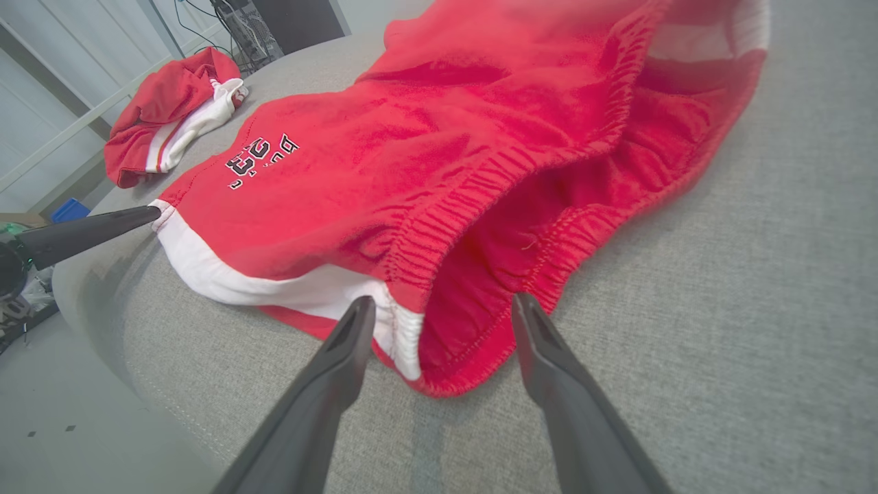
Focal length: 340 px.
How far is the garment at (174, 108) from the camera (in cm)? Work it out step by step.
Actual span ≈ 17.6 cm
Edges: (106, 169), (231, 59)
Span in pixels = √((231 − 106)² + (169 − 59)²) = 167 px
Distance from the camera = focal length × actual span ÷ span in pixels = 340 × 17.6 ÷ 167 = 35.8 cm
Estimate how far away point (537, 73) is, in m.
0.165
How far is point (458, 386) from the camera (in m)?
0.116
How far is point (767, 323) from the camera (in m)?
0.096
